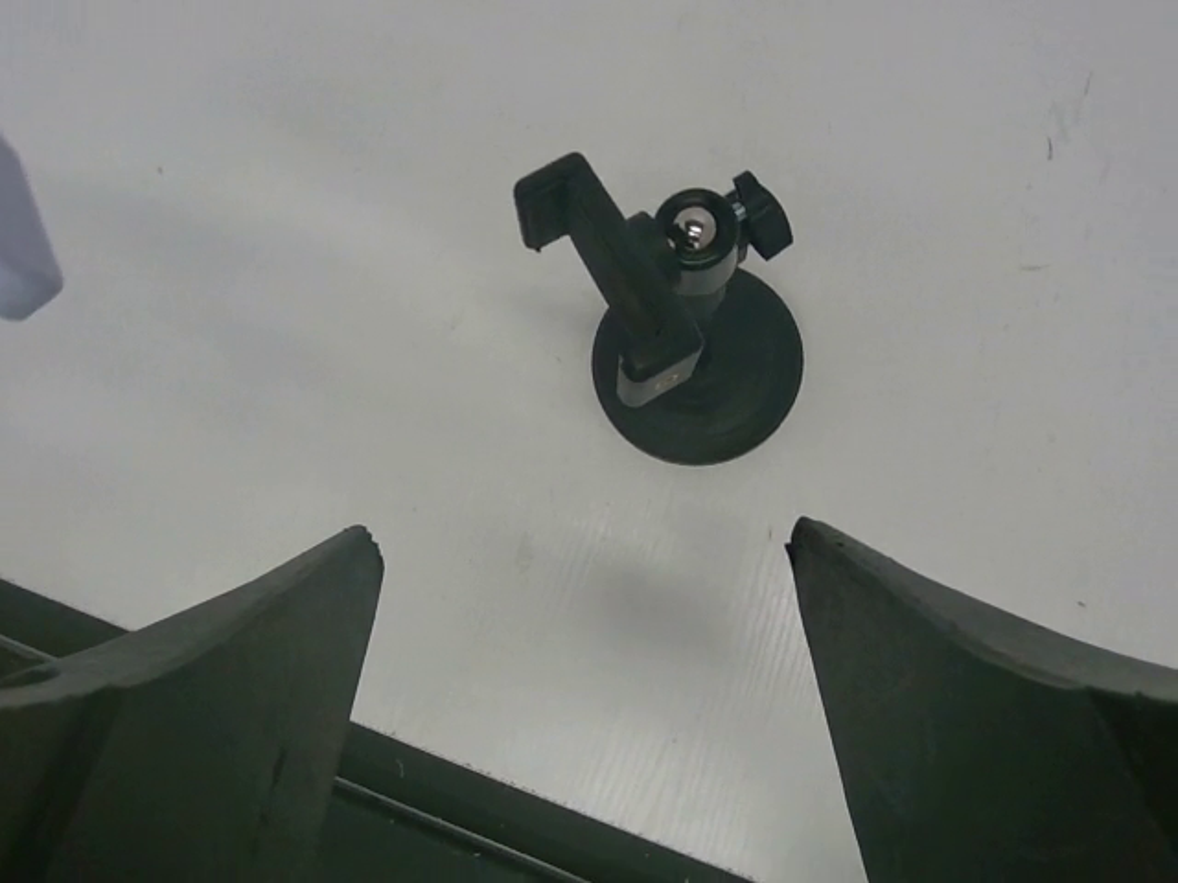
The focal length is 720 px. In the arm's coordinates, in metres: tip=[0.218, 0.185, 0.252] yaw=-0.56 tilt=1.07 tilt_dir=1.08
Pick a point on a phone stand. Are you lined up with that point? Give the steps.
Phone stand: at (691, 352)
Going straight down, the gripper lands at: (647, 564)
Gap right in the picture ≈ 0.023 m
Gap up in the picture ≈ 0.055 m
Picture right, in the arm's axes = (cos(yaw), sin(yaw)) = (cos(-0.56), sin(-0.56)) = (0.847, -0.531)
Picture up, in the arm's axes = (-sin(yaw), cos(yaw)) = (0.531, 0.847)
Move = gap right * picture right + gap up * picture up = 0.023 * (0.847, -0.531) + 0.055 * (0.531, 0.847) = (0.049, 0.034) m
New position = tip + move = (0.218, 0.185) + (0.049, 0.034) = (0.267, 0.219) m
Distance to move = sqrt(0.049^2 + 0.034^2) = 0.060 m
Lined up (within 0.02 m)? 0.060 >= 0.02, so no
